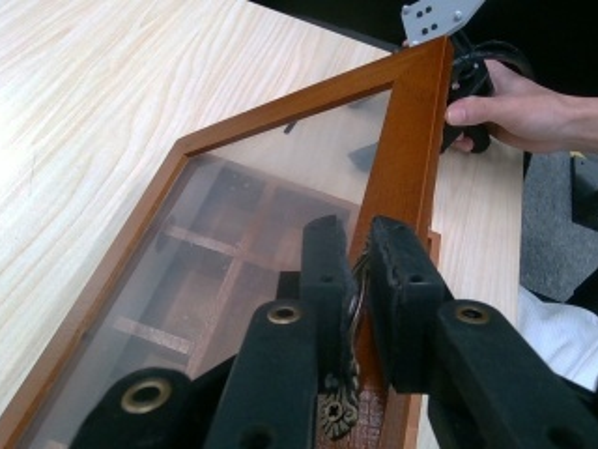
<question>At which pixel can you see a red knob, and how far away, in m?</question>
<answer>There isn't a red knob in this view.</answer>
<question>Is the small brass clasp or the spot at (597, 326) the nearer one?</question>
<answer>the small brass clasp</answer>
